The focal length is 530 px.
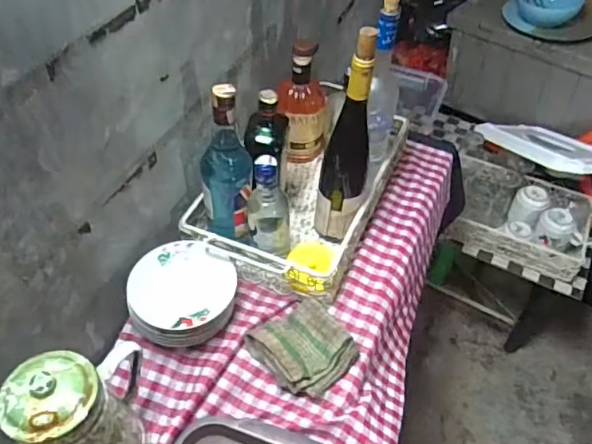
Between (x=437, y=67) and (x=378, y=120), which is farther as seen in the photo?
(x=437, y=67)

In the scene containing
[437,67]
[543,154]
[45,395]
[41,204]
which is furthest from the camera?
[437,67]

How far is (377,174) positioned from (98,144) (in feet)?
1.492

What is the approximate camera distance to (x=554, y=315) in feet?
5.496

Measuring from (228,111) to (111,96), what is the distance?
144 millimetres

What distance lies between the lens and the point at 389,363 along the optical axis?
31.98 inches

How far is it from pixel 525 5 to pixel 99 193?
140.6 cm

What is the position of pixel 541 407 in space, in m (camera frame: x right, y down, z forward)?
(0.704, 0.532, 1.523)

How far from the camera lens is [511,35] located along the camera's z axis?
1474 millimetres

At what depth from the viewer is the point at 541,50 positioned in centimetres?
147.1

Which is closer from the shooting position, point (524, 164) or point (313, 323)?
point (313, 323)

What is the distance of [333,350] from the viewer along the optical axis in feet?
2.375

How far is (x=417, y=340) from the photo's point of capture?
165.5 centimetres

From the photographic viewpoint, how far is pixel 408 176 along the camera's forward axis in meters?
1.000

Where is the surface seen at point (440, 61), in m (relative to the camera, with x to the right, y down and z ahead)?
(0.508, -0.561, 1.859)

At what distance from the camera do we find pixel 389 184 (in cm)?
98.7

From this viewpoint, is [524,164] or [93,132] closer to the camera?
[93,132]

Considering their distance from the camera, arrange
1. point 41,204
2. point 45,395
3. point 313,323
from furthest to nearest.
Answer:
point 313,323 > point 41,204 > point 45,395

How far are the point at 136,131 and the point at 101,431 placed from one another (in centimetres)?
37.0

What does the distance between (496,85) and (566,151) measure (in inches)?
12.83

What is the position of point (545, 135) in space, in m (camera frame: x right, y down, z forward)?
(0.699, -0.243, 1.488)

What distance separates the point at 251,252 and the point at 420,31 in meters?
1.386

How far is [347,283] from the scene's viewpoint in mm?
821
